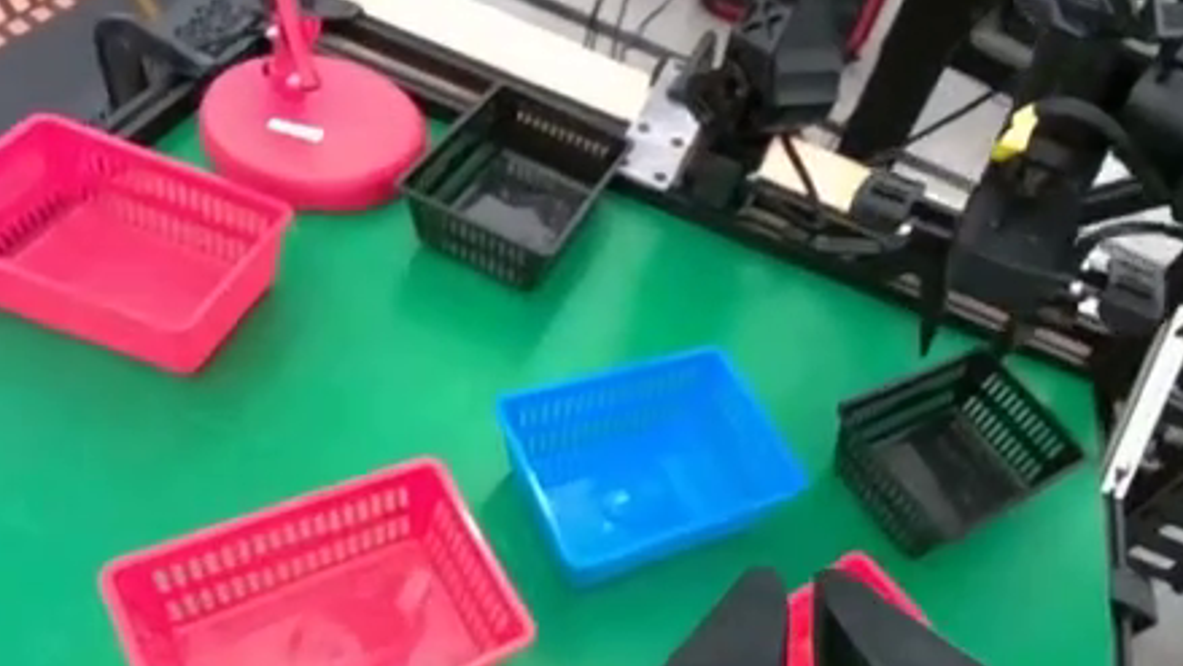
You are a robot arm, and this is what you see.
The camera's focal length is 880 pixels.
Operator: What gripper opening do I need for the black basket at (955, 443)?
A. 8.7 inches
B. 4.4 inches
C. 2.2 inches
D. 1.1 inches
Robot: B. 4.4 inches
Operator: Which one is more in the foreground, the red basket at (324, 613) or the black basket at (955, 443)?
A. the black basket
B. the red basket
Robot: B. the red basket
